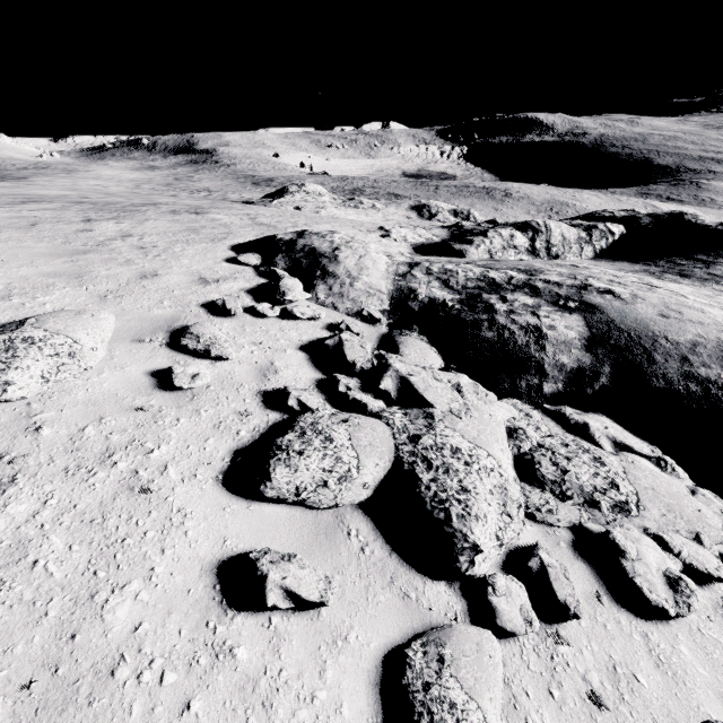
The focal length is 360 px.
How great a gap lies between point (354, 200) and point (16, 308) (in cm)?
3359

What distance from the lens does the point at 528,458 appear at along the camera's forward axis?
16.1ft

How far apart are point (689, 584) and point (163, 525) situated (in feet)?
17.5

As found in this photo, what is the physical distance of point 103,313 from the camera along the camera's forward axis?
537cm

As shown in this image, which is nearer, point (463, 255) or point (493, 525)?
point (493, 525)

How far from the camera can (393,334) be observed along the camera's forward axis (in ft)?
25.5

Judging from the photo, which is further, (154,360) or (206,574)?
(154,360)

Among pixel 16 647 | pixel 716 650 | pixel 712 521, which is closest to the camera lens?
pixel 16 647

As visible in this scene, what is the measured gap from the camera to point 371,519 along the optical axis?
3746 millimetres

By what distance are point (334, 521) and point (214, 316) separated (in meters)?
4.60

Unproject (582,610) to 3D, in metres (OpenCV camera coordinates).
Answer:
(2.02, 2.28, 3.31)

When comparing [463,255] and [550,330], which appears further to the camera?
[463,255]

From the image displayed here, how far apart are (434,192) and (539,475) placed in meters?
52.7

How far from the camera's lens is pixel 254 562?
2916 millimetres

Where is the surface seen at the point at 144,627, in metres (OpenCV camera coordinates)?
(-1.51, 1.85, 2.51)

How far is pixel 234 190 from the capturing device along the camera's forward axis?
5691cm

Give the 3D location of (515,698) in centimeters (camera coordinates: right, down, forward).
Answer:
(116, 254, 273)

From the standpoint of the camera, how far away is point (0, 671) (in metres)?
2.14

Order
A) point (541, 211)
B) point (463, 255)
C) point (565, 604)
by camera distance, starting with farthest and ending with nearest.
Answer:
point (541, 211)
point (463, 255)
point (565, 604)

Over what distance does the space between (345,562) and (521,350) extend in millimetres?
5431

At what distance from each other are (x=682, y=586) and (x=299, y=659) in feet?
13.2

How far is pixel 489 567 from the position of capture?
351cm

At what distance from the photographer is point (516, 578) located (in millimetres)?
3615
